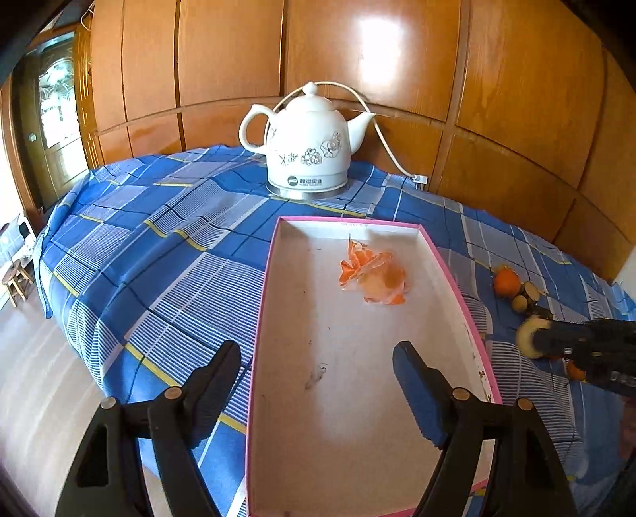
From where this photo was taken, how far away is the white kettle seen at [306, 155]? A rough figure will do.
34 centimetres.
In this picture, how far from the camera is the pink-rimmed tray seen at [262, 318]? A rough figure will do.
19 centimetres.
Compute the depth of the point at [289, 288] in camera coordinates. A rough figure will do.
24 centimetres.
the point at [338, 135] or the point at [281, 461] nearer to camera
The point at [281, 461].
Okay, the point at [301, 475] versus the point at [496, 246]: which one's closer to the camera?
The point at [301, 475].
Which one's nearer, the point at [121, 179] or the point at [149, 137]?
The point at [121, 179].
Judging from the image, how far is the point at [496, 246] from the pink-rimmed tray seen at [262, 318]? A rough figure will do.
41 centimetres.
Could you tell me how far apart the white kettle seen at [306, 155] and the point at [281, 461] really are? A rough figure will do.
37 centimetres.
